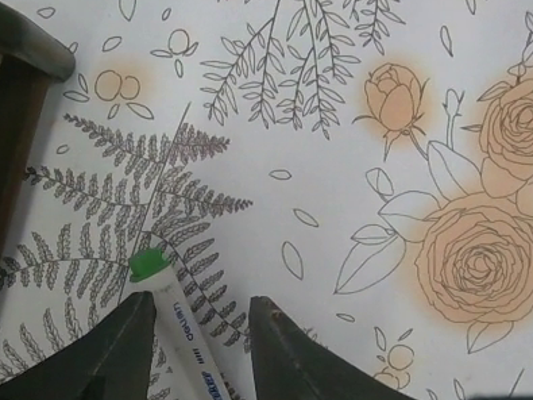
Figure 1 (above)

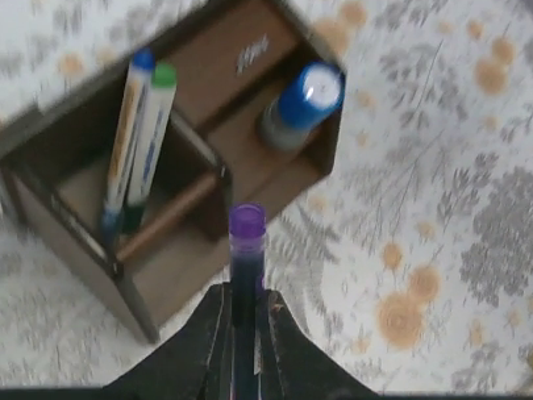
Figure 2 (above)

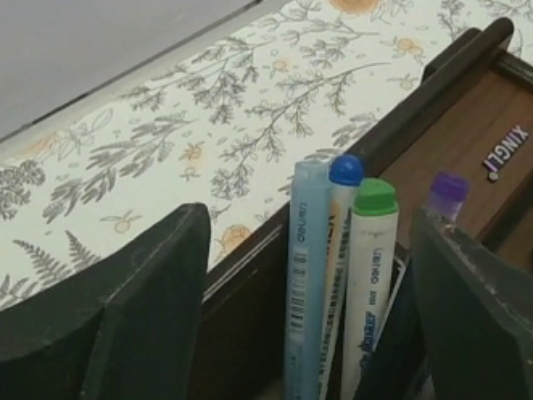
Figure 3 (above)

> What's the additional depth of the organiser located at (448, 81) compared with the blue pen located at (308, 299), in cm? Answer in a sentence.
The extra depth of the organiser located at (448, 81) over the blue pen located at (308, 299) is 4.3cm.
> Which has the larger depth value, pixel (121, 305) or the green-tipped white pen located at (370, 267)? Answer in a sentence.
Of pixel (121, 305) and the green-tipped white pen located at (370, 267), the more distant from the viewpoint is the green-tipped white pen located at (370, 267).
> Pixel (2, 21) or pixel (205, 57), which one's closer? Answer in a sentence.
Pixel (205, 57) and pixel (2, 21) differ in depth, and the closer of them is pixel (2, 21).
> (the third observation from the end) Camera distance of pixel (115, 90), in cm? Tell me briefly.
Measured from the camera, pixel (115, 90) is 15.5cm away.
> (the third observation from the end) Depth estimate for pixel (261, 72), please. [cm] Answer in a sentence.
Judging by eye, pixel (261, 72) is 15.8cm from the camera.
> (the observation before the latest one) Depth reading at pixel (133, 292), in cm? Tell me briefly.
The range from the camera to pixel (133, 292) is 26.4cm.
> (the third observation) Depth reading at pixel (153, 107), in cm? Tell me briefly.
The depth at pixel (153, 107) is 42.0cm.
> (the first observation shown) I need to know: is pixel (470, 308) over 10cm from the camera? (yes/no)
yes
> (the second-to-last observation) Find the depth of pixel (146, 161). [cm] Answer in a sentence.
Seen from the camera, pixel (146, 161) lies at a depth of 27.9cm.
